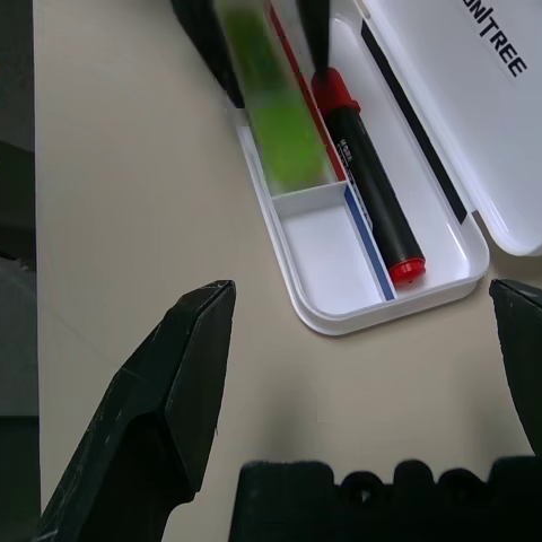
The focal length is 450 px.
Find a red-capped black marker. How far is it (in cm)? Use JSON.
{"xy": [394, 237], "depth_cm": 18.9}
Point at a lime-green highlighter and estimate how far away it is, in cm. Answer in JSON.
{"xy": [294, 155], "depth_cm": 20.8}
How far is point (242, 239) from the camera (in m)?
0.20
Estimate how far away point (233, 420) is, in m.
0.17
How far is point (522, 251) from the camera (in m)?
0.18
